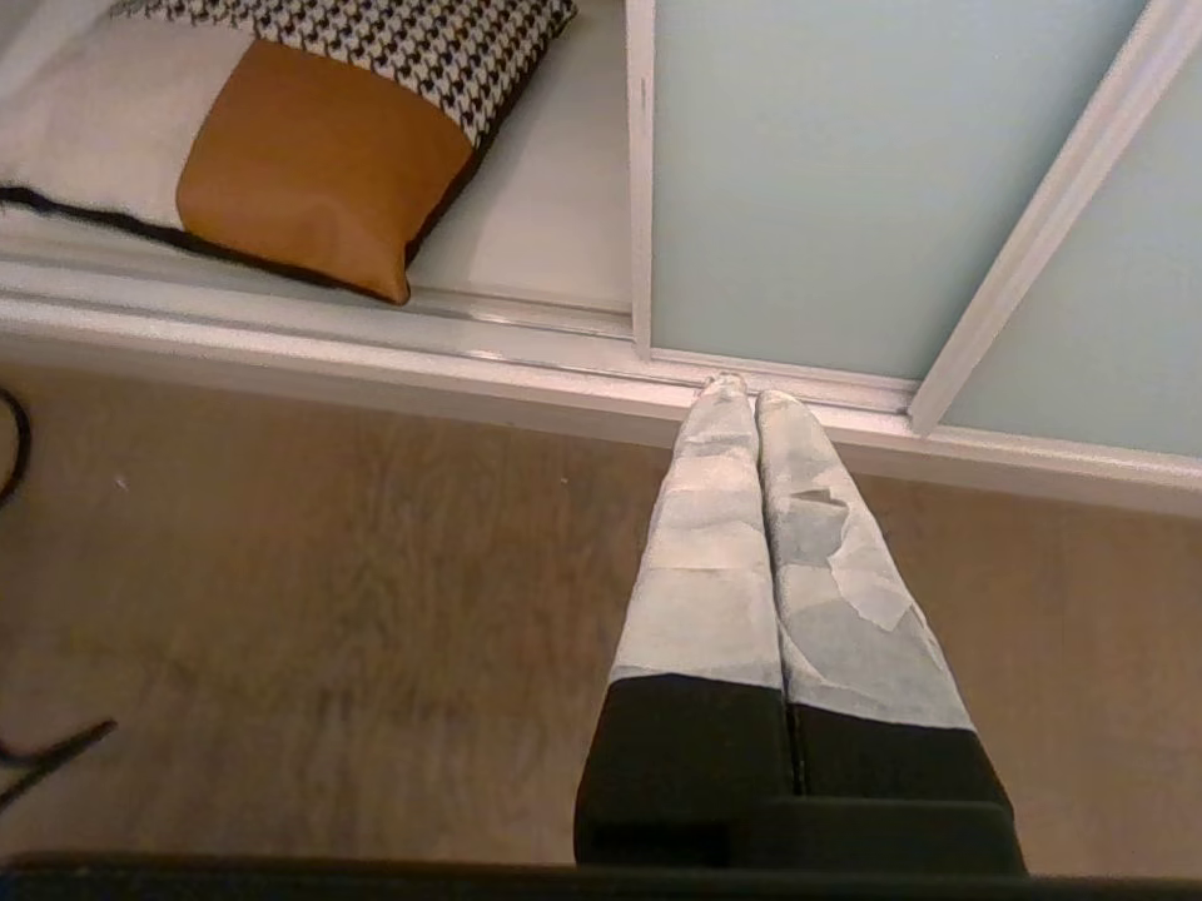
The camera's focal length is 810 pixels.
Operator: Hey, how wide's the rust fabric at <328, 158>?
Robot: around 19.7 centimeters
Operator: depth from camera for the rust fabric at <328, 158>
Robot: around 65.3 centimeters
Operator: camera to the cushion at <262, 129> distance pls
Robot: around 66.0 centimeters
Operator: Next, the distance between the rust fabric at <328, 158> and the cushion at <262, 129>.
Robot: around 6.4 centimeters
